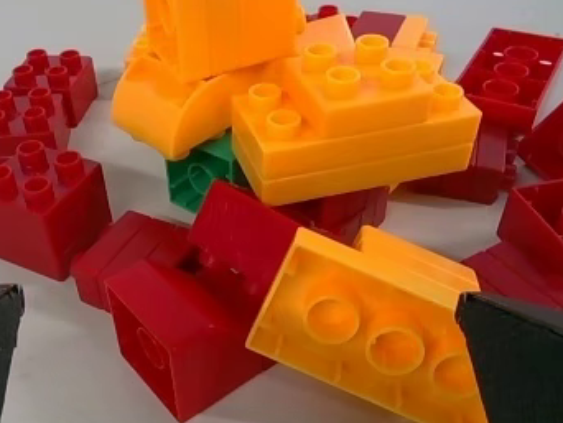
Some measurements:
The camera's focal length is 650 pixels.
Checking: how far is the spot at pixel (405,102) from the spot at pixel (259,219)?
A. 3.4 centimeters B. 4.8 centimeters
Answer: B
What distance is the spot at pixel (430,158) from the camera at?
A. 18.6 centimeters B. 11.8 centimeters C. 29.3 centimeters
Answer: A
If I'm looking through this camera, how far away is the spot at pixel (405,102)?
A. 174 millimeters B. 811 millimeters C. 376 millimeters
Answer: A
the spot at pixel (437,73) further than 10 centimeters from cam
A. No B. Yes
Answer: B
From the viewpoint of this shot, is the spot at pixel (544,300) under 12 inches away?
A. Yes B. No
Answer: A
